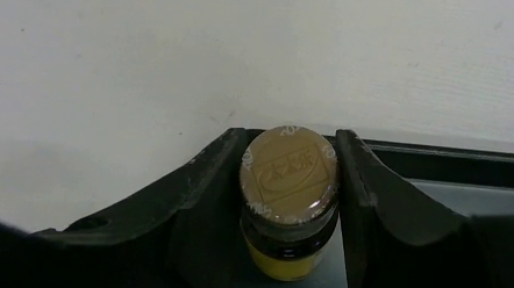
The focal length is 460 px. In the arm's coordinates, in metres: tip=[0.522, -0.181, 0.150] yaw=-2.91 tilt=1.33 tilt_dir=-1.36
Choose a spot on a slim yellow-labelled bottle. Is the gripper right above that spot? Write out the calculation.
Slim yellow-labelled bottle: pixel (287, 211)
Spot straight below the gripper: (289, 140)
Error right in the image ≈ -0.001 m
Error up in the image ≈ -0.027 m
Image right, in the arm's axes = (cos(yaw), sin(yaw)) = (cos(-2.91), sin(-2.91)) = (-0.973, -0.230)
Image up, in the arm's axes = (-sin(yaw), cos(yaw)) = (0.230, -0.973)
Move = error right · image right + error up · image up = -0.001 · (-0.973, -0.230) + (-0.027) · (0.230, -0.973) = (-0.005, 0.027) m
Goal = tip + move = (0.522, -0.181) + (-0.005, 0.027) = (0.517, -0.154) m
Length of the move = √((-0.005)² + 0.027²) = 0.027 m
Lined up (within 0.02 m)? 0.027 ≥ 0.02, so no
